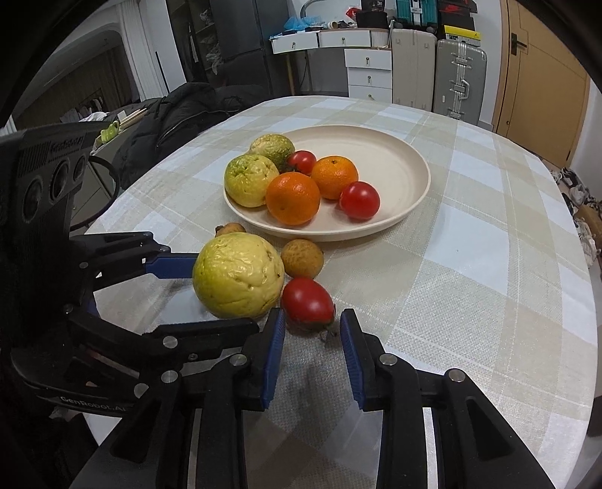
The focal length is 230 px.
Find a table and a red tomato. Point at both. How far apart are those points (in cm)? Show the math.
Table: pixel (470, 301), depth ≈ 13.3 cm
Red tomato: pixel (307, 301), depth ≈ 11.8 cm
Offset in the image plane ≈ 11.4 cm
Depth offset = 13.3 - 11.8 = 1.5 cm
Straight-line distance = √(offset in the image plane² + depth offset²) = √(11.4² + 1.5²) = 11.5 cm
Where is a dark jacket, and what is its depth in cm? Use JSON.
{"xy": [181, 117], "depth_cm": 59.2}
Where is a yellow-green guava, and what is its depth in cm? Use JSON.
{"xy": [239, 280], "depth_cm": 11.0}
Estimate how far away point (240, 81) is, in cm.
212.0
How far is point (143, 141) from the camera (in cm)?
54.0
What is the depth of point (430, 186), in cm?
21.3
